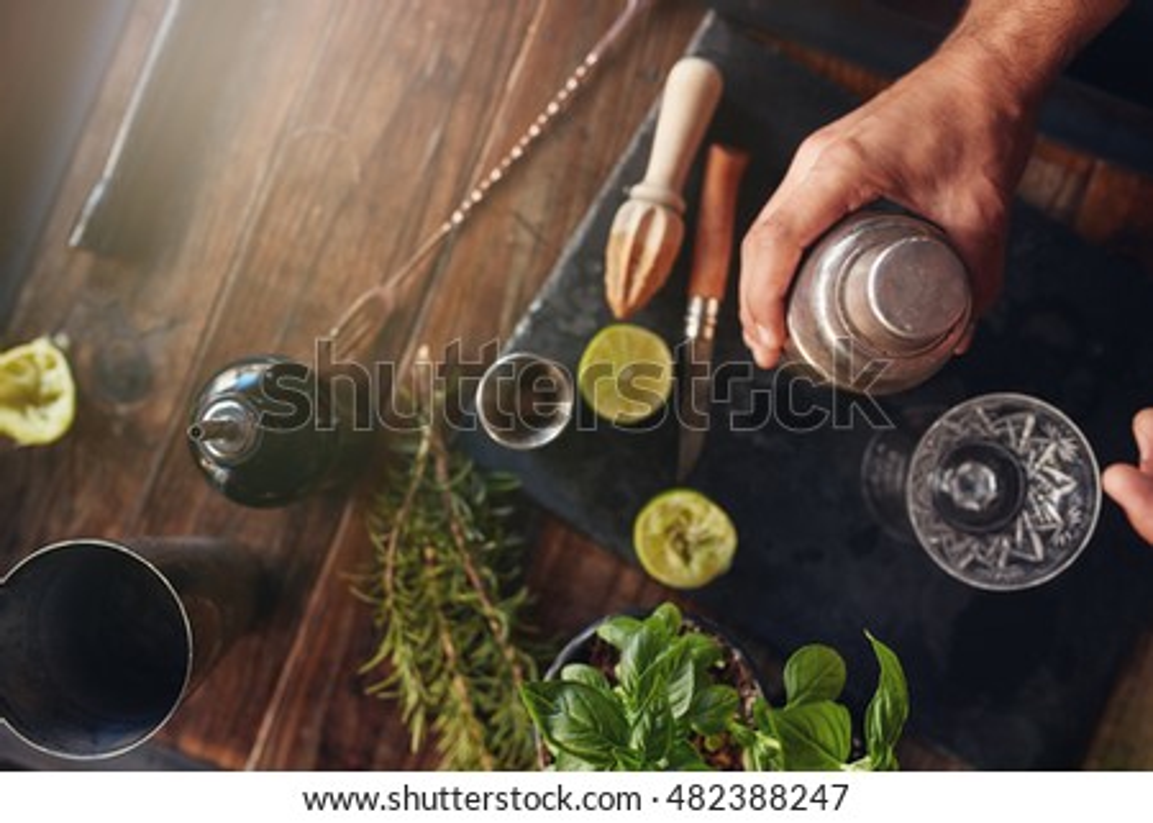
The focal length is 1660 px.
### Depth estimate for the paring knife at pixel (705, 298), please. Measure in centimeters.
85.0 cm

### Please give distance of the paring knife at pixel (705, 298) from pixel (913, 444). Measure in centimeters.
13.1 cm

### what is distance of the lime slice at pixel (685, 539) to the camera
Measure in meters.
0.843 m

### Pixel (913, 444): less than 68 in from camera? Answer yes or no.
yes

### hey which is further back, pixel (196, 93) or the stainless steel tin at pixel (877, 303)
pixel (196, 93)

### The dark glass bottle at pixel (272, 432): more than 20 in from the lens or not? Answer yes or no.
yes

